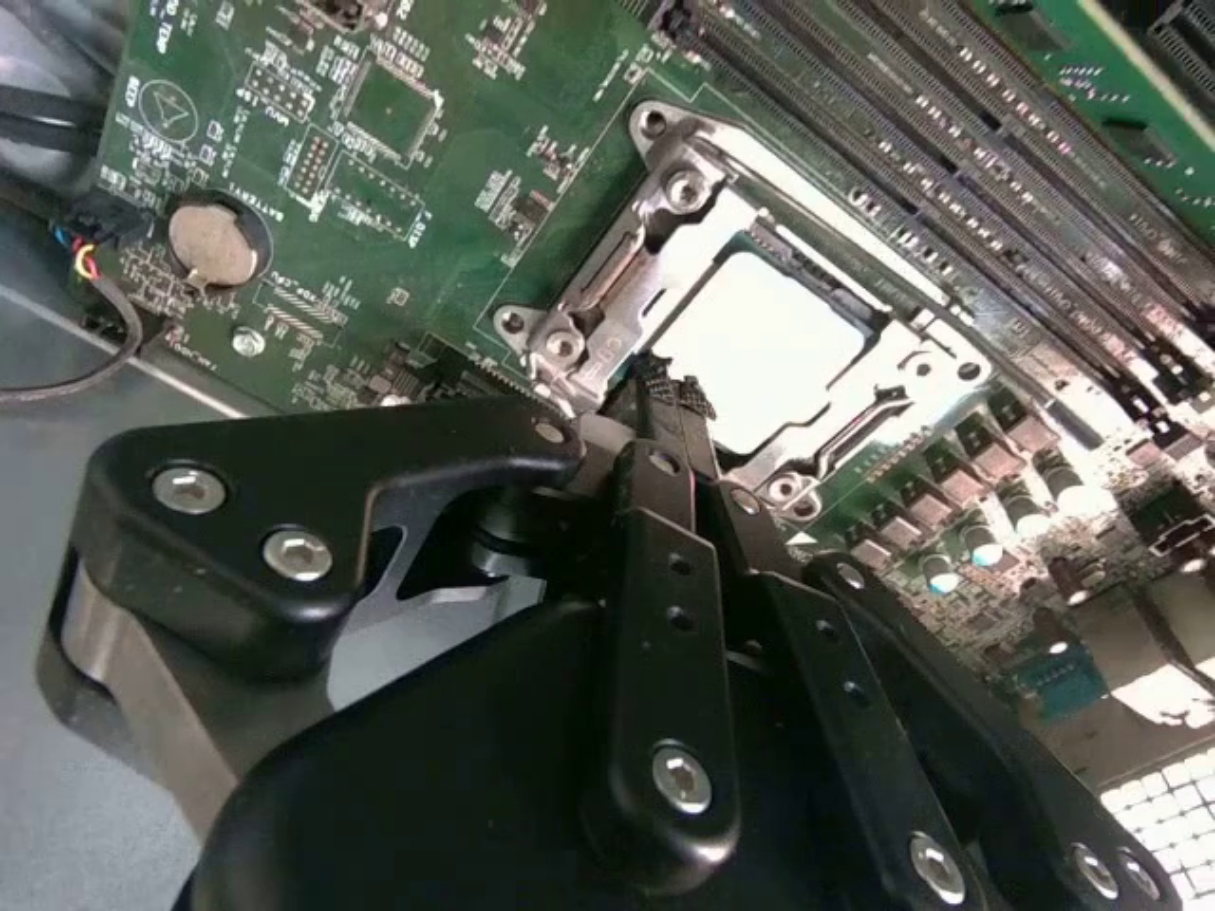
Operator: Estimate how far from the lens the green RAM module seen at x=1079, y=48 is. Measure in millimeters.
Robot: 116 millimetres
